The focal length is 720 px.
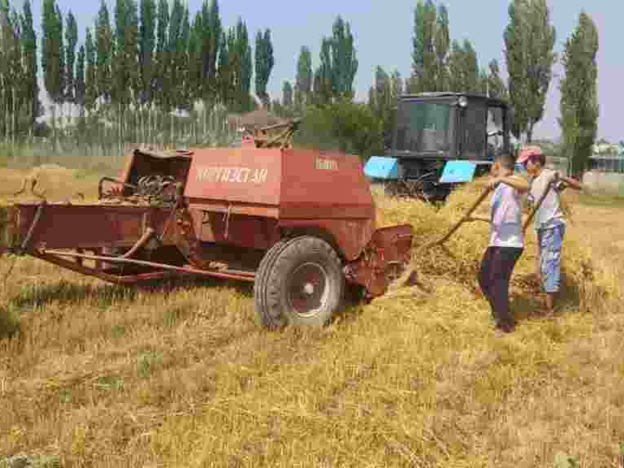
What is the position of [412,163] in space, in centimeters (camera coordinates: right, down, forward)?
(182, -128, 1304)

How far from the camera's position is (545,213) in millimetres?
6226

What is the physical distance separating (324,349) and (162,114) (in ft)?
107

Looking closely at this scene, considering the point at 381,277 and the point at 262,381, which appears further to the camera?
the point at 381,277

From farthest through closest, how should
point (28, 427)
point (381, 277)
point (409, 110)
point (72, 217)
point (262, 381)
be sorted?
point (409, 110)
point (381, 277)
point (72, 217)
point (262, 381)
point (28, 427)

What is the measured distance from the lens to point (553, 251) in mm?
6209

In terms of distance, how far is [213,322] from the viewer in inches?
216

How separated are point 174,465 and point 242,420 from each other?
0.53m

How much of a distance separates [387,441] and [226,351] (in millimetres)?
1703

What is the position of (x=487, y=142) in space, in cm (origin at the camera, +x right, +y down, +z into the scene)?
(310, -161, 1263)

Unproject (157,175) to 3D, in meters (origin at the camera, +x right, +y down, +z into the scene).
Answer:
(-1.36, -0.52, 6.33)

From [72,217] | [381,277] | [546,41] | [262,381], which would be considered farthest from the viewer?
[546,41]

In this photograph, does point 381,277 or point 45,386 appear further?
point 381,277

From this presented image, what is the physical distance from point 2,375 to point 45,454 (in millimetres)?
1127

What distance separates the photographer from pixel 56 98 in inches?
1416

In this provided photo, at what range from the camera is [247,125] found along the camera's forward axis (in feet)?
23.4

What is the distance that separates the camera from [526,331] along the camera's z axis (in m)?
5.53

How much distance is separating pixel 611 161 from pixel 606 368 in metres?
33.8

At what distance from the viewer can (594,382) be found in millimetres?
4408

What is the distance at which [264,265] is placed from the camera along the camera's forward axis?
5.27 meters

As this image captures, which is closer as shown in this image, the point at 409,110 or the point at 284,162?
the point at 284,162

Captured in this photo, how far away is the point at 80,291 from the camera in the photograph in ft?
20.7

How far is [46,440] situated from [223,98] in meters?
36.1
